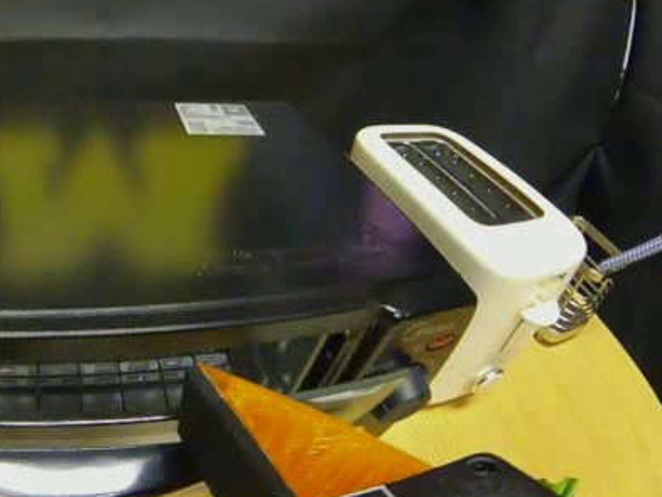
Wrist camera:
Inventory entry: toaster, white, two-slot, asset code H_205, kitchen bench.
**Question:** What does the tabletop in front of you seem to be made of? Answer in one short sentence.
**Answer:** The tabletop seems to be made of light-coloured wood.

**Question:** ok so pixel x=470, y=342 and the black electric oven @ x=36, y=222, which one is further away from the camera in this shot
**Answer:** pixel x=470, y=342

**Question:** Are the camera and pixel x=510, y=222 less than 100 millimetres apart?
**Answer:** no

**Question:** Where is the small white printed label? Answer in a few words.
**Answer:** On top of the black oven

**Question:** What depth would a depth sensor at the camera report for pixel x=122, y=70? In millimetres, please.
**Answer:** about 501 millimetres

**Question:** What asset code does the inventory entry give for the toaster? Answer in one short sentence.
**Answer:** The toaster's asset code is H_205.

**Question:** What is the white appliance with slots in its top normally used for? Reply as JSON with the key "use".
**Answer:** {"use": "toasting bread"}

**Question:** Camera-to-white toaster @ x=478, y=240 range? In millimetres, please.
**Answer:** about 309 millimetres

